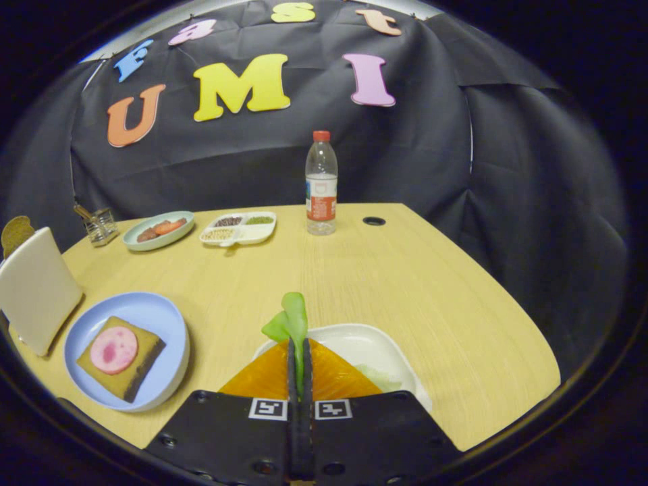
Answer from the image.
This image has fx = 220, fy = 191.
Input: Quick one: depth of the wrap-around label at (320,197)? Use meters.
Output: I'd say 0.424 meters.
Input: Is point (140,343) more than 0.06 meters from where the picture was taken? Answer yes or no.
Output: yes
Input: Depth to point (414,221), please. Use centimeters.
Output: I'd say 53.4 centimeters.
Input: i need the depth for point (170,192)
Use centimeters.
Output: 65.9 centimeters, roughly.
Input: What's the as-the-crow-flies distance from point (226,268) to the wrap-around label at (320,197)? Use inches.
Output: The distance is about 9.3 inches.
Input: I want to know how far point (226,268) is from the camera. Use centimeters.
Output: 33.9 centimeters or so.
